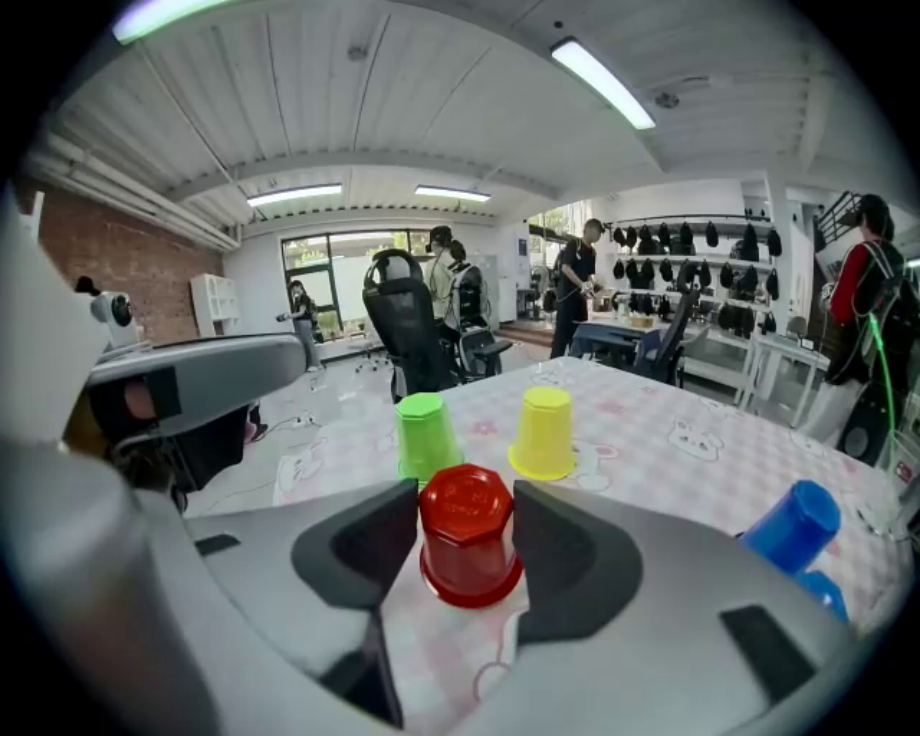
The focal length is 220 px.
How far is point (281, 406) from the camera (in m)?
2.177
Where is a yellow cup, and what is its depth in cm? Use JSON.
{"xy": [545, 431], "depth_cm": 18.5}
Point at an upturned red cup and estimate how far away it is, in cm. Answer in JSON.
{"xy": [467, 552], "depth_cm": 7.8}
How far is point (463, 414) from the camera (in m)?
0.327
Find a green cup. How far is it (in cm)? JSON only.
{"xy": [424, 434], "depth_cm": 19.0}
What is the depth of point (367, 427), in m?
0.310
